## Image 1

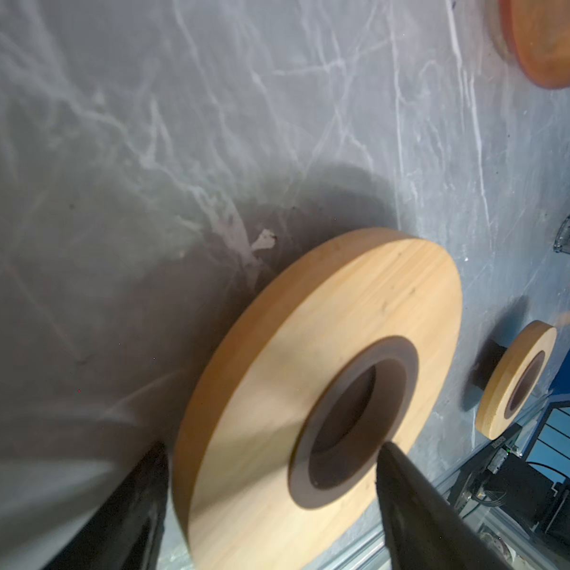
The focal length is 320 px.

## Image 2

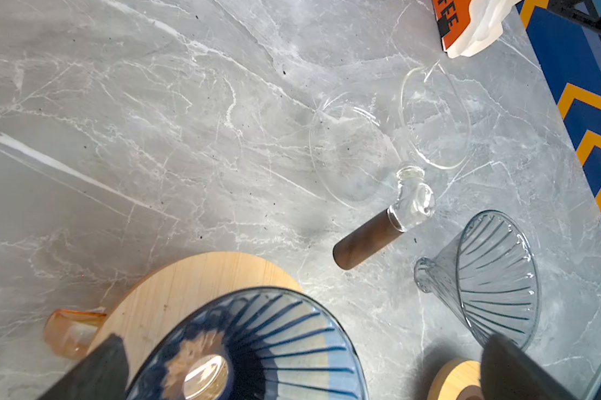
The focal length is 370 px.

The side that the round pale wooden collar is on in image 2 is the left.
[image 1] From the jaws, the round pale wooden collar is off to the right as seen in the photo.
